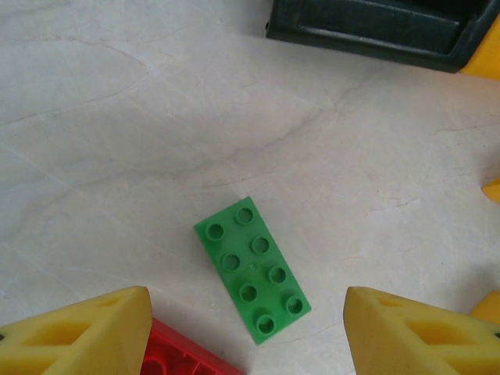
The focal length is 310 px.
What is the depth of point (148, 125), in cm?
16.9
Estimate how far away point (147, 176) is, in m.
0.164
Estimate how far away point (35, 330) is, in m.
0.065
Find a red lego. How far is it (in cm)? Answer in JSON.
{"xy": [173, 355], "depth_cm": 13.2}
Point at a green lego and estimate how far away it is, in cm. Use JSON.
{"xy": [264, 291], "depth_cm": 14.4}
